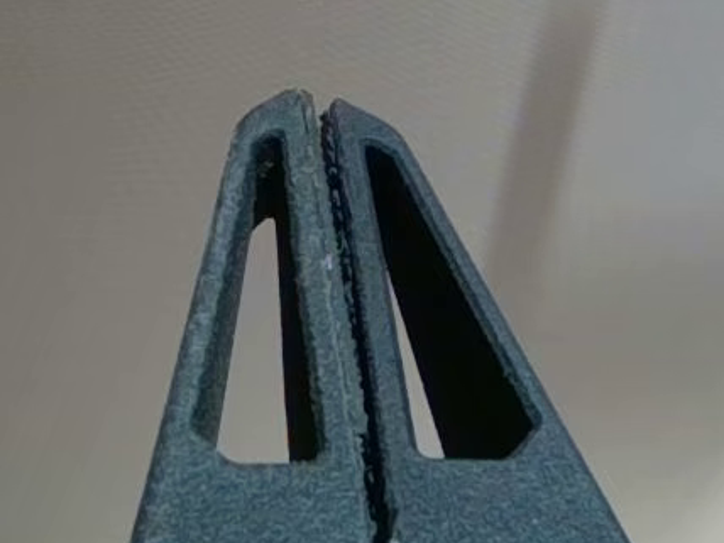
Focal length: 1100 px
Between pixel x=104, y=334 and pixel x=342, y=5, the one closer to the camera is pixel x=342, y=5.
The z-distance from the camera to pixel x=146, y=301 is 58.2 centimetres.
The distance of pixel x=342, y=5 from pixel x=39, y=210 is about 18.1 centimetres.
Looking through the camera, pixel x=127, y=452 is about 67.1 centimetres away.
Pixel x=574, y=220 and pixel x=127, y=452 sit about 30.0 centimetres from each other.
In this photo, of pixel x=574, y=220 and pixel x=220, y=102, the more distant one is pixel x=574, y=220.
